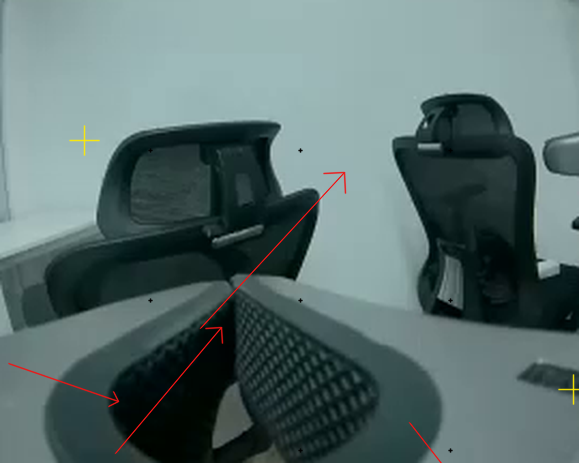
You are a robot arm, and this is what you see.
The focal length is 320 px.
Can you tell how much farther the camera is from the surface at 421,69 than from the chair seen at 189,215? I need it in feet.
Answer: 3.0 feet
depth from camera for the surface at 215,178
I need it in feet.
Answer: 1.4 feet
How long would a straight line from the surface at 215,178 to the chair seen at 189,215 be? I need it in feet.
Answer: 0.2 feet
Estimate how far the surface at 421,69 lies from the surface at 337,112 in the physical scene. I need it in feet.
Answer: 1.5 feet
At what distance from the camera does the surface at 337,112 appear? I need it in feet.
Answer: 4.7 feet
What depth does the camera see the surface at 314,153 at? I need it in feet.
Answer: 4.9 feet
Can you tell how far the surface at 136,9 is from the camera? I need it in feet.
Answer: 4.4 feet
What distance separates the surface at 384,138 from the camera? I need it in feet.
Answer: 4.8 feet
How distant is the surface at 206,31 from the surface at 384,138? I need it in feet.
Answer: 3.4 feet
